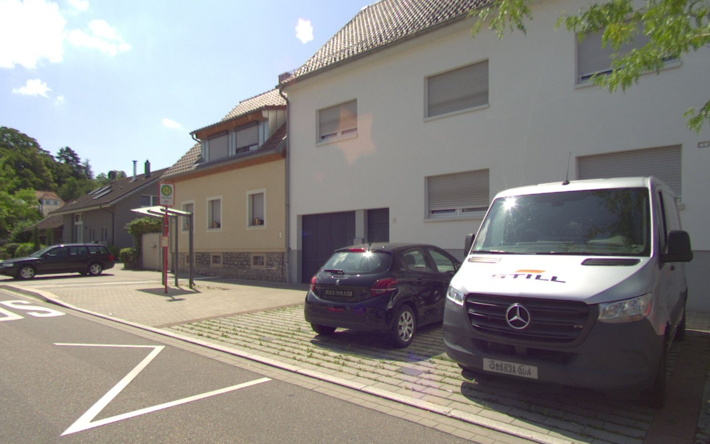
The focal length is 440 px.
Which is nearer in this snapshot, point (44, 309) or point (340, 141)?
point (44, 309)

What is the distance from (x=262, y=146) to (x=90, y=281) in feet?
24.7

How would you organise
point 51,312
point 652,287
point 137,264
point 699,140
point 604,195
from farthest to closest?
point 137,264
point 699,140
point 51,312
point 604,195
point 652,287

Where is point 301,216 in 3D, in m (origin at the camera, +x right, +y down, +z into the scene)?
(-2.08, -0.19, 16.48)

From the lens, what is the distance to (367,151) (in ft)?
46.8

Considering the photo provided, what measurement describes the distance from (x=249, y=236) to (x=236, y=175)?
272cm

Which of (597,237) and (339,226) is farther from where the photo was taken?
(339,226)

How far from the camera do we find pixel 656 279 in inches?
150

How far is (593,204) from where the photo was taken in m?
5.80

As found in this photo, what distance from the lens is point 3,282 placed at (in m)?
14.0

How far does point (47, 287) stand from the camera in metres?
11.7

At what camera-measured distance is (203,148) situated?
21118 millimetres

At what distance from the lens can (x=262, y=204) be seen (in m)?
17.9

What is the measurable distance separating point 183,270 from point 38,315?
10.7 meters

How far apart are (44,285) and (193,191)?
31.9 ft

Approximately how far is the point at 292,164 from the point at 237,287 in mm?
6002

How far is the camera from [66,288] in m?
11.5

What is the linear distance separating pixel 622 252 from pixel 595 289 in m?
0.45

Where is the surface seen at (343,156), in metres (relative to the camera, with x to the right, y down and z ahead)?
(-0.44, -2.15, 14.95)

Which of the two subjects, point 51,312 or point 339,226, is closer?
point 51,312

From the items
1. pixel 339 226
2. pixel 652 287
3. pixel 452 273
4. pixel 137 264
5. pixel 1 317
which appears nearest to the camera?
pixel 652 287

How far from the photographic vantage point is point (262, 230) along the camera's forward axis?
1750cm

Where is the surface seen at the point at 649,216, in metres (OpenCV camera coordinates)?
(3.43, -0.05, 5.30)
